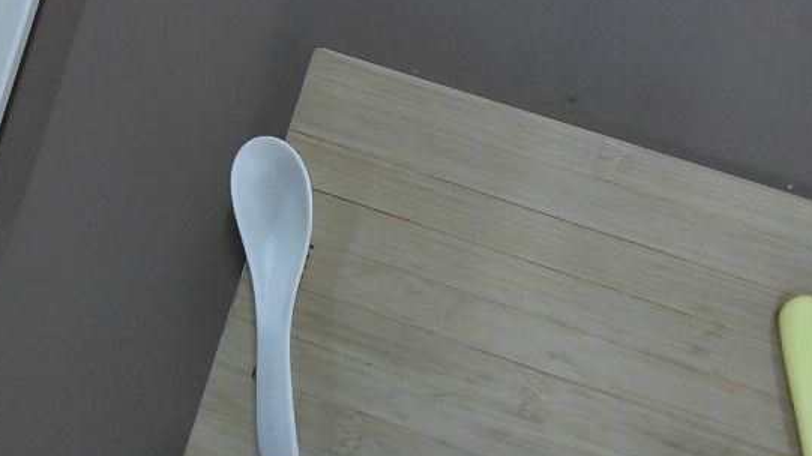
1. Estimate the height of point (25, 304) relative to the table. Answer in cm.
0 centimetres
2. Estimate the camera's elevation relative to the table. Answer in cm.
33 centimetres
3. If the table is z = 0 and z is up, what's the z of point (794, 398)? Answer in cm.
2 centimetres
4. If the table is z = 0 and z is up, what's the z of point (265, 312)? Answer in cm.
3 centimetres
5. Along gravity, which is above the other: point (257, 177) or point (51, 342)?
point (257, 177)
